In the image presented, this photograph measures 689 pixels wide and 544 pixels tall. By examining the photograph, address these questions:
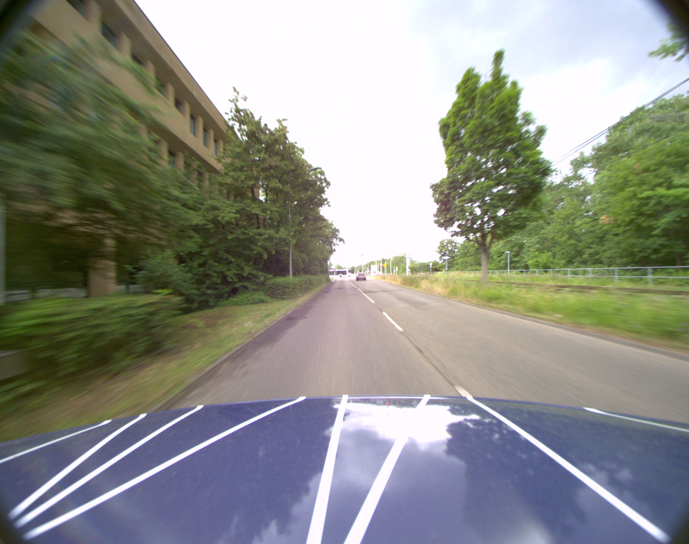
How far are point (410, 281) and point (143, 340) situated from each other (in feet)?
65.2

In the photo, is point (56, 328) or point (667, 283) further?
point (667, 283)

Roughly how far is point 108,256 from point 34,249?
138cm

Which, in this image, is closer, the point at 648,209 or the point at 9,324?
the point at 9,324

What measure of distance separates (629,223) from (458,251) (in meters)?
46.8

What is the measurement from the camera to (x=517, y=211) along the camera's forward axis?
10610 mm

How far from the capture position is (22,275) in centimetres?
402

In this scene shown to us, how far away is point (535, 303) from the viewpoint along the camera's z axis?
26.3 feet

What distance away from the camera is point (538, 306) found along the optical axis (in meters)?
7.31

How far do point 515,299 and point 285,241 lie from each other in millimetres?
11989

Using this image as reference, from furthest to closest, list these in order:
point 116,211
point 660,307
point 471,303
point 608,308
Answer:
point 471,303 > point 608,308 > point 660,307 > point 116,211

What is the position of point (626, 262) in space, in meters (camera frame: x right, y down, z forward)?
(23.26, -0.98, 20.04)

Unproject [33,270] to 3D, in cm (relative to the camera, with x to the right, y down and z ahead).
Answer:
(-575, -9, 445)

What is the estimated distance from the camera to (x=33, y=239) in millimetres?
4283

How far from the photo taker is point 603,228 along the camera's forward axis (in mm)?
22821

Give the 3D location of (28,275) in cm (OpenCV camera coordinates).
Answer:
(-542, 1, 413)

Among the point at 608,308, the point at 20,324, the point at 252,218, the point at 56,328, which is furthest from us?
the point at 252,218

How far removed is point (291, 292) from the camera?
14276 mm

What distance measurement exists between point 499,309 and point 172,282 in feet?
42.4

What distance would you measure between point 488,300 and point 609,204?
20.8 m

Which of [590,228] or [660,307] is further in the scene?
[590,228]

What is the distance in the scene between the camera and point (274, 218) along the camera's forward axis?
522 inches

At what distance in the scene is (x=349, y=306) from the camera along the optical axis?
1214 centimetres
